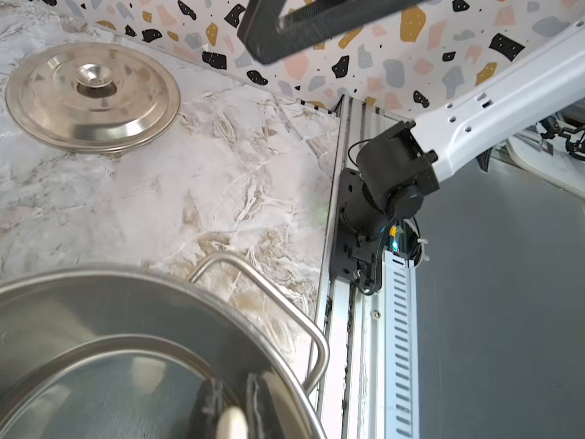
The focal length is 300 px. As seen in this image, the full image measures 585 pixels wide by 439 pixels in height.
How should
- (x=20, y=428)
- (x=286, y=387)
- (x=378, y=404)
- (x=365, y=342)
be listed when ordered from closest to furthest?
(x=286, y=387)
(x=20, y=428)
(x=378, y=404)
(x=365, y=342)

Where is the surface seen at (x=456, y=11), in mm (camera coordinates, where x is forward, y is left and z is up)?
(576, -266, 328)

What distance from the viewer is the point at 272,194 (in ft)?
1.556

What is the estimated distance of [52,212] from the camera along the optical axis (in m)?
0.329

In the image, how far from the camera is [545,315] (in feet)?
1.783

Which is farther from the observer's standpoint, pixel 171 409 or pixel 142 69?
pixel 142 69

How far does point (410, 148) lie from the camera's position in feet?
1.248

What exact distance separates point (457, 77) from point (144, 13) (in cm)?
63.1

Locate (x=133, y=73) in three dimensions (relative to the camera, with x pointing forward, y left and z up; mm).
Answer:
(485, 275, 235)

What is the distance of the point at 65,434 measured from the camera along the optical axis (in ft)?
0.774

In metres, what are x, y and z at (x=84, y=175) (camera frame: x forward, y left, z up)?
(0.370, 0.282, 0.056)

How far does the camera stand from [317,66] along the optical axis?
652 millimetres

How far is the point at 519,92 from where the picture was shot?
0.344 m

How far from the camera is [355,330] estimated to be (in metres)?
0.407

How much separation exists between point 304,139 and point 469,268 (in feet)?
1.075

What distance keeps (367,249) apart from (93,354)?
367mm

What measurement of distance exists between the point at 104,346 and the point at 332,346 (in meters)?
0.256

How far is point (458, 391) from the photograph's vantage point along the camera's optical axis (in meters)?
0.416

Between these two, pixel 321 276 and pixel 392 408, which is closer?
pixel 392 408

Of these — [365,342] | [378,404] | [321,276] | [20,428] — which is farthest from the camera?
[321,276]

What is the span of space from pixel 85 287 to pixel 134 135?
326mm

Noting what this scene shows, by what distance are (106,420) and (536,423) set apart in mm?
499

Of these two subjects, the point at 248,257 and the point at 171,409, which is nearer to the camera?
the point at 171,409
